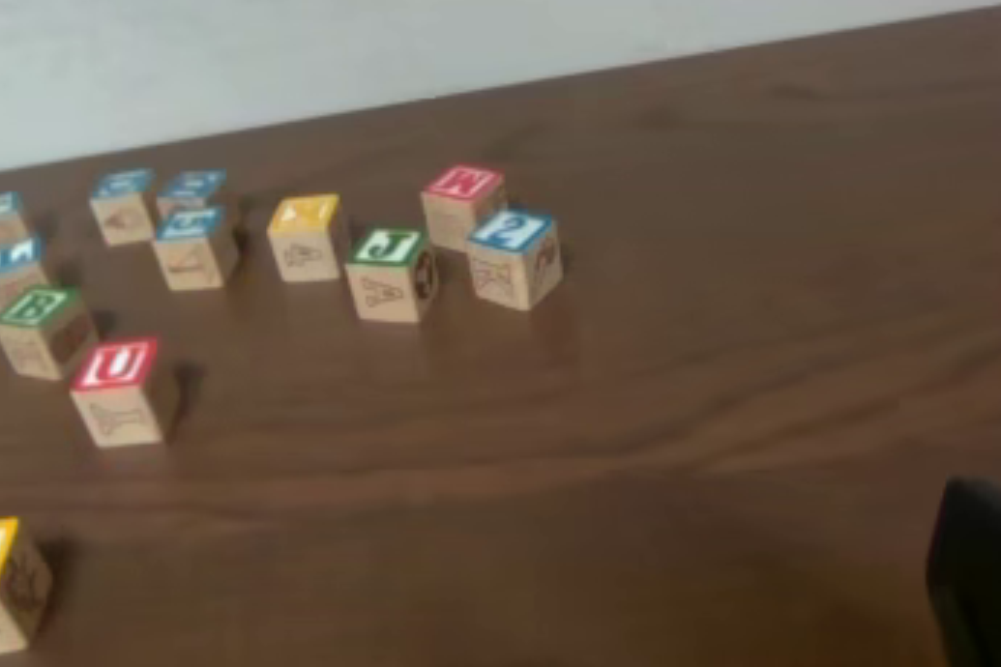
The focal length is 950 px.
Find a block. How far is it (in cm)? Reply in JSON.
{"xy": [515, 259], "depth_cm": 39.4}
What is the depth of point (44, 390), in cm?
42.2
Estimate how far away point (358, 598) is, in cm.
29.6
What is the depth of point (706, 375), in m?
0.353
